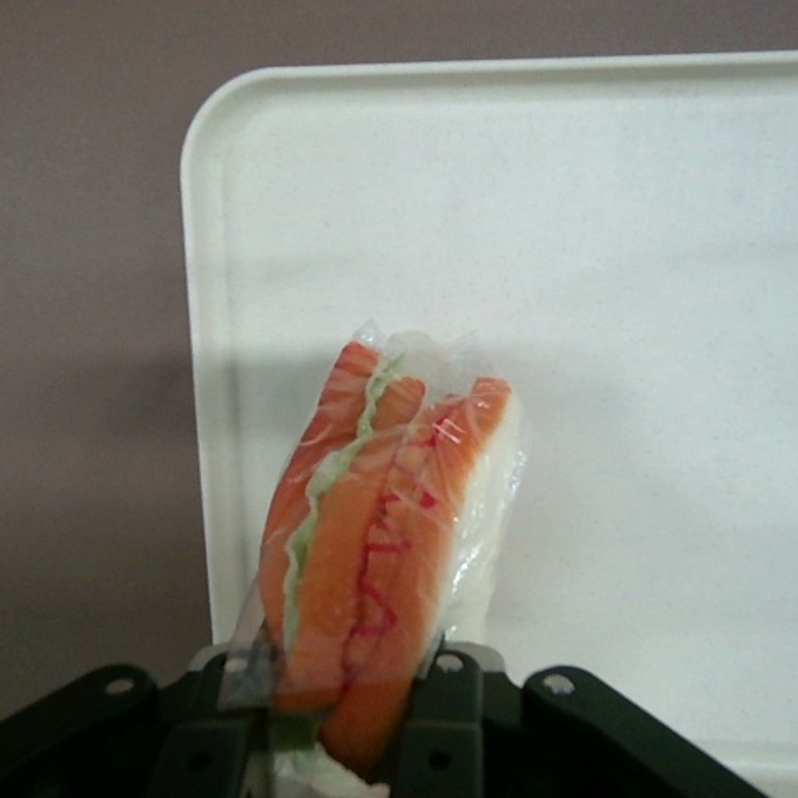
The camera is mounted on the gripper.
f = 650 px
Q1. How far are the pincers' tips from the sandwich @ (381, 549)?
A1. 0.034 meters.

